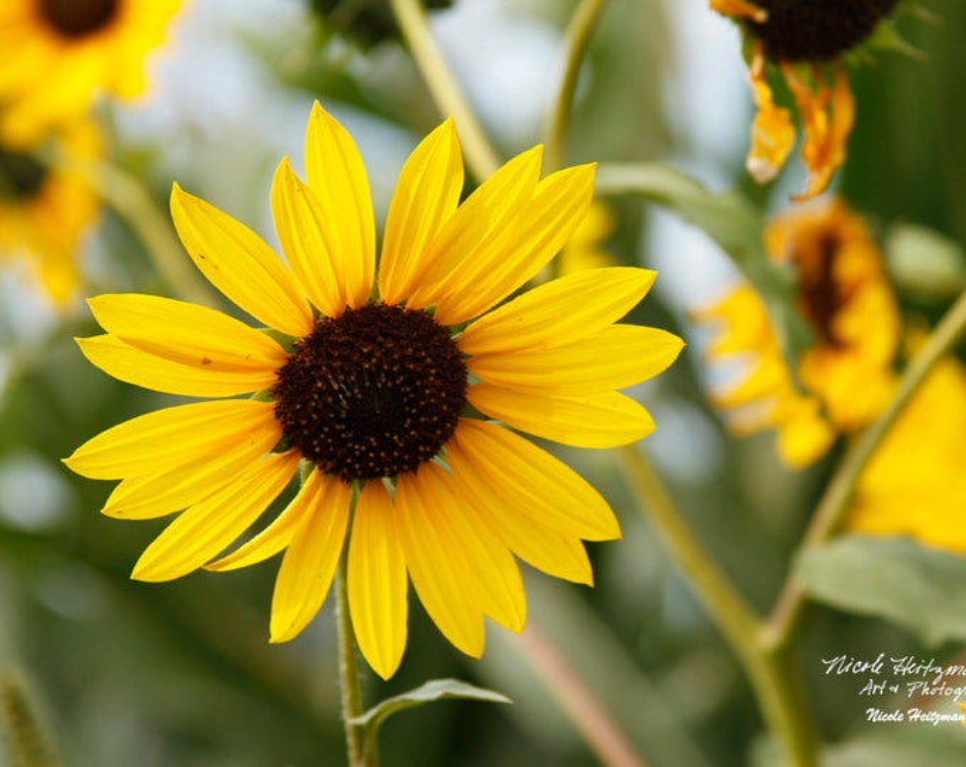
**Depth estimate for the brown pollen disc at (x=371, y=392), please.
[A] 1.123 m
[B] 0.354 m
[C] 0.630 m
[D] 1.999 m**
[B] 0.354 m

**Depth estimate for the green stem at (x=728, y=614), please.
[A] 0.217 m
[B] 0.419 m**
[B] 0.419 m

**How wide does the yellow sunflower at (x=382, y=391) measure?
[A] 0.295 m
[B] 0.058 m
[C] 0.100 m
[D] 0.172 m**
[C] 0.100 m

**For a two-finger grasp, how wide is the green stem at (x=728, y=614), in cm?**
0.7 cm

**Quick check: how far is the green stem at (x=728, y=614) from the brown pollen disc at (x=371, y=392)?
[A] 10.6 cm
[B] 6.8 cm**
[A] 10.6 cm

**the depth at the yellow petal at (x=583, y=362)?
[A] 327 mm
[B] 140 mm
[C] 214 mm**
[A] 327 mm

